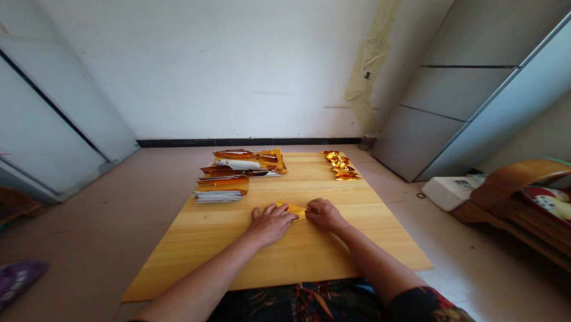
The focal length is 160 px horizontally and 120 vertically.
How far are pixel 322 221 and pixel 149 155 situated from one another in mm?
1946

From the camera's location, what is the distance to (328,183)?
586 millimetres

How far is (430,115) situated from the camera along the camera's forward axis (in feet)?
3.58

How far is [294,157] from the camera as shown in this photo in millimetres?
763

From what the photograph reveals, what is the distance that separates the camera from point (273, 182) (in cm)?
60.1

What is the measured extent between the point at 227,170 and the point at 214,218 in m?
0.21

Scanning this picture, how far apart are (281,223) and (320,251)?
118mm

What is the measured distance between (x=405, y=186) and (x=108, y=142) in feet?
8.37

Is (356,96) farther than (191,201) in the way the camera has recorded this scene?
Yes

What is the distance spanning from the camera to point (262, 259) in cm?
36.1

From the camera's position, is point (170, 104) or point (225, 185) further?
point (170, 104)

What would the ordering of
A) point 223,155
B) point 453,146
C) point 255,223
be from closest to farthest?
point 255,223
point 223,155
point 453,146

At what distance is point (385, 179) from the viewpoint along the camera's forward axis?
1.46 metres

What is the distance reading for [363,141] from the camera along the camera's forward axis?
185.3cm

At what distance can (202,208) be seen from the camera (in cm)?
48.2

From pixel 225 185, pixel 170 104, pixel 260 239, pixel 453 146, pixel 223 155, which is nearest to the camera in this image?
pixel 260 239

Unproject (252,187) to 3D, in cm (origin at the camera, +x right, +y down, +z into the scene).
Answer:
(-11.2, 12.1, 57.3)

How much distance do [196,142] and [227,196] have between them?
1.65 meters

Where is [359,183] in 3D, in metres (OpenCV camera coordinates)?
(0.274, 0.109, 0.583)

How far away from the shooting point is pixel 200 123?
5.216 feet

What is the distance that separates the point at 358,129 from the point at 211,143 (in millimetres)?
1684

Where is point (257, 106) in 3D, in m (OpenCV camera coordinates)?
(-0.263, -0.697, 1.549)

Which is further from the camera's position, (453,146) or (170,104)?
(170,104)
